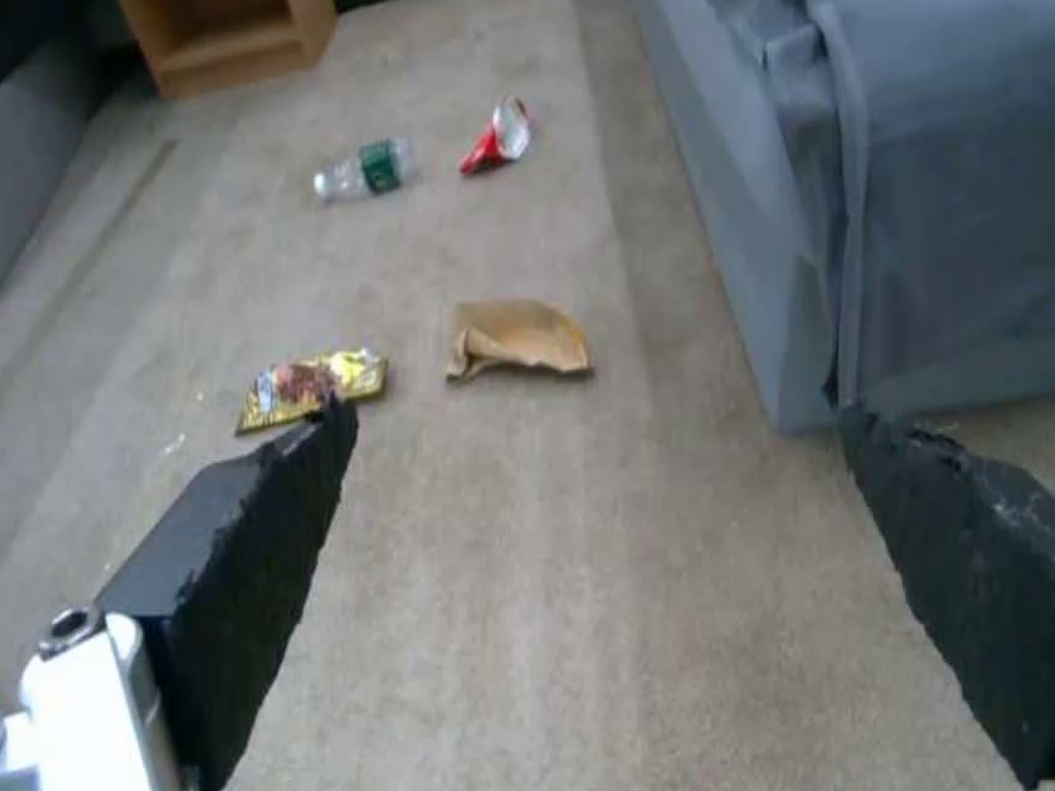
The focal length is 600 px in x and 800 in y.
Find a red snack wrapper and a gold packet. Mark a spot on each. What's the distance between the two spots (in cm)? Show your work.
Red snack wrapper: at (504, 140), depth ≈ 103.6 cm
Gold packet: at (290, 390), depth ≈ 77.1 cm
Difference across the image ≈ 42.5 cm
Depth difference = 103.6 - 77.1 = 26.5 cm
Straight-line distance = √(difference across the image² + depth difference²) = √(42.5² + 26.5²) = 50.1 cm
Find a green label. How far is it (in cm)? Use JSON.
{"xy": [379, 167], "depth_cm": 103.1}
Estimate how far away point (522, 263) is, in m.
0.87
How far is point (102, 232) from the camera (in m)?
1.15
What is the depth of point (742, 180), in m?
0.56
